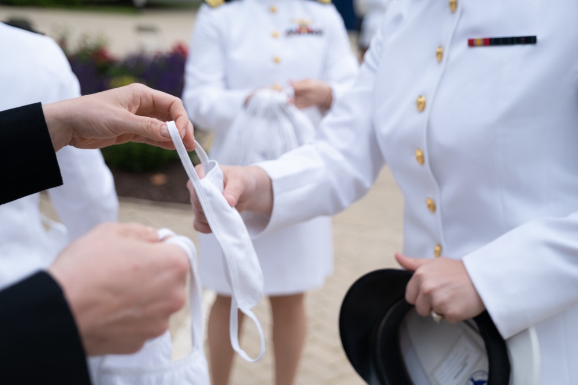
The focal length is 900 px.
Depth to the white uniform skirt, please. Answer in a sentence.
I'd say 2.91 metres.
